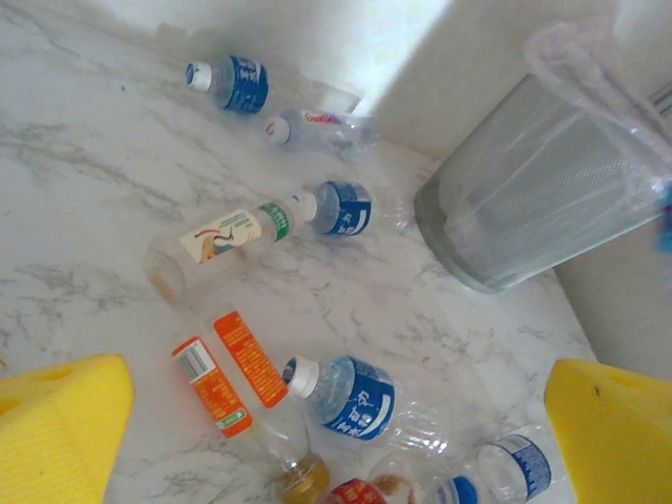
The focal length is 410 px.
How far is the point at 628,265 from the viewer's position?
0.741 m

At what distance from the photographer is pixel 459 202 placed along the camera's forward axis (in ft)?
1.867

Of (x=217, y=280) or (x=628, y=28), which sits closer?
(x=217, y=280)

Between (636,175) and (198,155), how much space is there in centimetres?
46.2

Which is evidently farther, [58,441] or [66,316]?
[66,316]

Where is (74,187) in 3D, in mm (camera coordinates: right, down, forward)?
(-233, -56, 364)

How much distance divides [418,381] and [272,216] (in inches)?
9.59

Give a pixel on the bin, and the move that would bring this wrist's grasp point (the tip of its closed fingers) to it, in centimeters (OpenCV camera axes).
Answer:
[546, 201], offset (24.9, -8.8, 38.7)

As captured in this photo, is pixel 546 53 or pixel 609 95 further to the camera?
pixel 546 53

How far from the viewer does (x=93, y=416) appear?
0.082 metres

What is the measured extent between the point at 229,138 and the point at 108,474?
0.463 meters

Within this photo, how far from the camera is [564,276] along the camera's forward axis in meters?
0.827

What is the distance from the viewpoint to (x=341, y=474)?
1.171 feet

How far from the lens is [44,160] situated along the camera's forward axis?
1.189 feet

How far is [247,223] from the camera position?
0.372m

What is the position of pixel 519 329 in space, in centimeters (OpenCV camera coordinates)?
(28.2, 12.1, 62.5)

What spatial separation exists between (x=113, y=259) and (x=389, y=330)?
0.296m

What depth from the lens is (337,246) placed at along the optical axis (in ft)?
1.662
